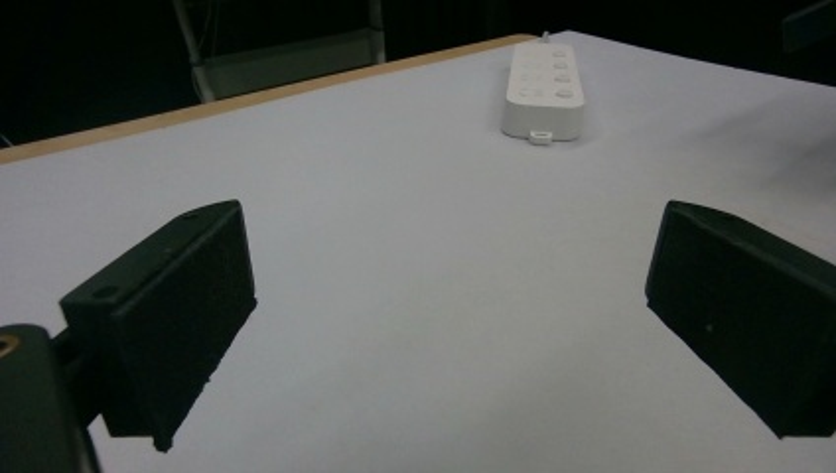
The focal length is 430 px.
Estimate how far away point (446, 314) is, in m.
0.229
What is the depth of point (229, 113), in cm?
46.8
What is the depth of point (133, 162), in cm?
38.1
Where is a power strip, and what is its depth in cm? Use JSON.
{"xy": [547, 93], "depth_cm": 38.9}
